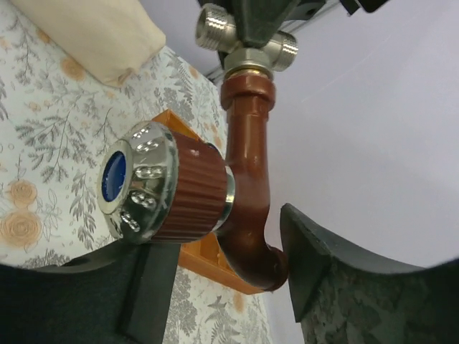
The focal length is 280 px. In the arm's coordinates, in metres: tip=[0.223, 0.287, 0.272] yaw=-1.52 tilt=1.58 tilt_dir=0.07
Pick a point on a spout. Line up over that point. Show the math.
Spout: at (247, 92)
Going straight down, the gripper lands at: (2, 298)
Offset right in the image ≈ -0.037 m, after correcting for the viewing angle (in raw pixels, the point is right of the landing spot)
Offset up in the image ≈ 0.032 m
Image right, in the arm's axes = (cos(yaw), sin(yaw)) = (cos(-1.52), sin(-1.52)) = (0.051, -0.999)
Image up, in the arm's axes = (-sin(yaw), cos(yaw)) = (0.999, 0.051)
Move = offset right × image right + offset up × image up = -0.037 × (0.051, -0.999) + 0.032 × (0.999, 0.051) = (0.030, 0.039) m
Target = tip + move = (0.223, 0.287) + (0.030, 0.039) = (0.253, 0.326) m
Length of the move = √(0.030² + 0.039²) = 0.049 m
Lined up already (within 0.02 m)? 0.049 ≥ 0.02, so no
